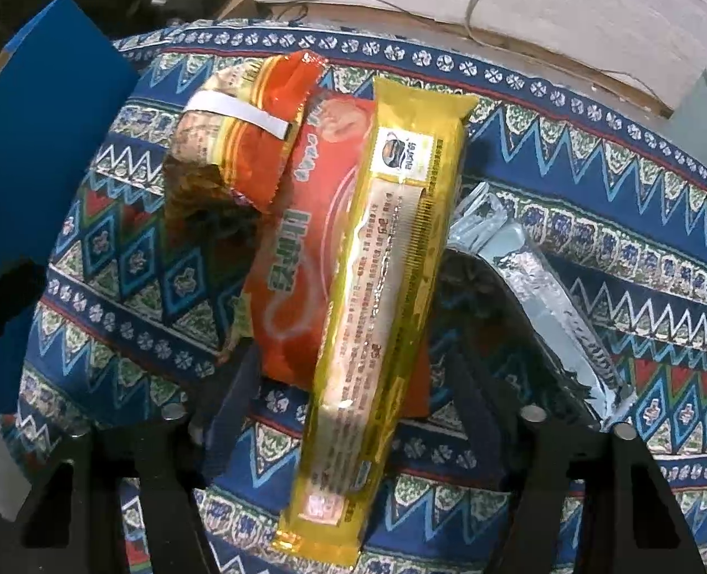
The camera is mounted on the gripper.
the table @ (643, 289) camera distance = 14.6 cm.
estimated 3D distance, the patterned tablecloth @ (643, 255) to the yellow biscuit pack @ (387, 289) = 16.6 cm.
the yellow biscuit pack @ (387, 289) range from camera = 10.7 cm.
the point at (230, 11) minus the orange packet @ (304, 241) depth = 44.4 cm.
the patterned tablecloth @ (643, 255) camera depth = 14.7 cm.
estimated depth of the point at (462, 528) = 14.1 cm.
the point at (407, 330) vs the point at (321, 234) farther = The point at (321, 234).
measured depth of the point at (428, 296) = 10.9 cm.
